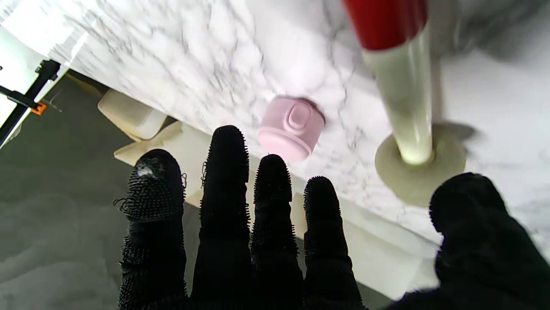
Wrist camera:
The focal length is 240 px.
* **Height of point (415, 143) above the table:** 3.5 cm
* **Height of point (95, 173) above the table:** 18.2 cm
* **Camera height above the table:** 11.8 cm
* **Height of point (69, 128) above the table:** 11.7 cm
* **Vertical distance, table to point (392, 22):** 3.0 cm
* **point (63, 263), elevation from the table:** 37.4 cm
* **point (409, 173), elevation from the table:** 4.4 cm
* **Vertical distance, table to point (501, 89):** 0.0 cm
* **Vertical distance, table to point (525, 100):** 0.0 cm
